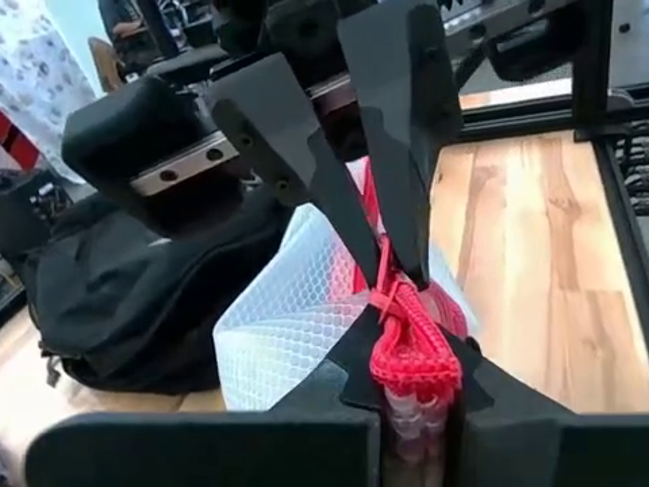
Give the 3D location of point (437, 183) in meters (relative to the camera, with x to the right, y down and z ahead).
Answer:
(0.146, -0.077, 0.556)

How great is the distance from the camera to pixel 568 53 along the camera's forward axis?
6.29 inches

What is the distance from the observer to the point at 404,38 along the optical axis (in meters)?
0.126

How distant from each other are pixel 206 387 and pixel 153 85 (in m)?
0.301

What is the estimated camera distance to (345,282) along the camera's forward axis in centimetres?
16.7

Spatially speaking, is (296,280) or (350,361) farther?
(296,280)

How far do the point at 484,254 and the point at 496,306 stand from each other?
72 millimetres

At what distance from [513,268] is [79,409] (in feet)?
1.418

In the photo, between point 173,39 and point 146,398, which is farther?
point 173,39

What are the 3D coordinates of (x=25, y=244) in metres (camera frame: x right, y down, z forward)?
(-1.598, 0.004, 2.432)

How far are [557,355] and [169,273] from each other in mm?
302

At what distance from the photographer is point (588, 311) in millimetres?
334

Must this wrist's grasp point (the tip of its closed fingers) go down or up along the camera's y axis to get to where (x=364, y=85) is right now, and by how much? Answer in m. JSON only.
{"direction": "up", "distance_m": 0.067}

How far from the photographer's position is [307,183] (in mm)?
129

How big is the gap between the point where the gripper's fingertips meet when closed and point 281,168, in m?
0.070

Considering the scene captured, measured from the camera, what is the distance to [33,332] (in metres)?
0.561

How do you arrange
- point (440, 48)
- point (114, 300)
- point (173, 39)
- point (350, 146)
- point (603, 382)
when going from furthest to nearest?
point (173, 39) > point (114, 300) > point (603, 382) > point (350, 146) > point (440, 48)

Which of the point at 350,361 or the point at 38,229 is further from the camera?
the point at 38,229

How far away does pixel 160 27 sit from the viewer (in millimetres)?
1075

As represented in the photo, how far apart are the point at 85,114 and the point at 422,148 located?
11.6cm

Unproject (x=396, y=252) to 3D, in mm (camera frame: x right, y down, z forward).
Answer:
(19, 2, 111)

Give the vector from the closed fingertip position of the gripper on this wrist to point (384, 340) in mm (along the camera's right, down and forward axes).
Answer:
(-6, -2, -27)

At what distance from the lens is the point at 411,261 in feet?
0.357

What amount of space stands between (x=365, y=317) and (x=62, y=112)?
13.819ft

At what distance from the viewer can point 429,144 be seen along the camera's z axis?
0.150 meters

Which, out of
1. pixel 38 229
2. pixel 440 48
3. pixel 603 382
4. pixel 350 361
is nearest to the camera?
pixel 350 361

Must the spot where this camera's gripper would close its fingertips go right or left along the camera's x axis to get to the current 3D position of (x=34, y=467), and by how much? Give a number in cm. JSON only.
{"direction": "left", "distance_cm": 4.1}
